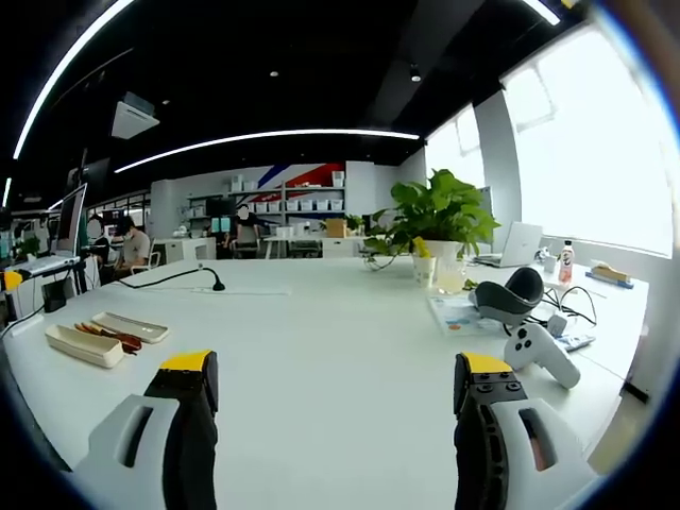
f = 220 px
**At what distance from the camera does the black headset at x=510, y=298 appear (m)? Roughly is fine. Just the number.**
0.28

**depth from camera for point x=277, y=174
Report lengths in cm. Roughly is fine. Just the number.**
487

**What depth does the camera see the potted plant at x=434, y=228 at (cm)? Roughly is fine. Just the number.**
64

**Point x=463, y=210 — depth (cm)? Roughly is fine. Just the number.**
58

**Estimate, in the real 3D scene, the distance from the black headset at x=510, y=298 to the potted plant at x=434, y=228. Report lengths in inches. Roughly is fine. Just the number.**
15

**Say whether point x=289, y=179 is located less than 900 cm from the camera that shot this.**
Yes.

